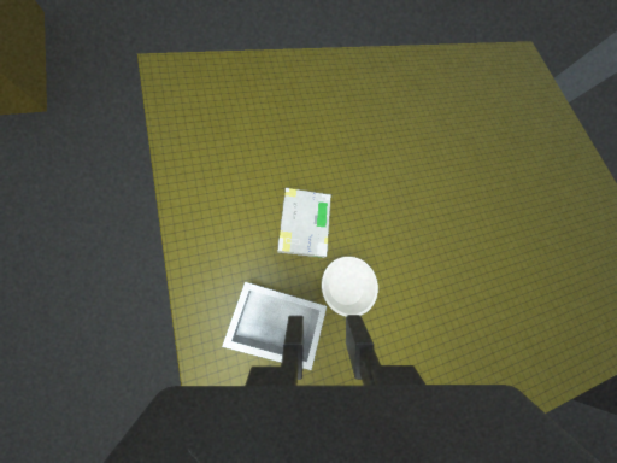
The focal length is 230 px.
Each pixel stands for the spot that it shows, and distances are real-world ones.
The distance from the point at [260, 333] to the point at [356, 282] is 6.7in.
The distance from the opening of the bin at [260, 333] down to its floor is 2.0in.
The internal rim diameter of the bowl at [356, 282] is 3.3in.
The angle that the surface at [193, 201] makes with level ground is 0°.
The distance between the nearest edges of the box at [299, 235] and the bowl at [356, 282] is 0.6in.
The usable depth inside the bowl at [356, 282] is 0.7in.
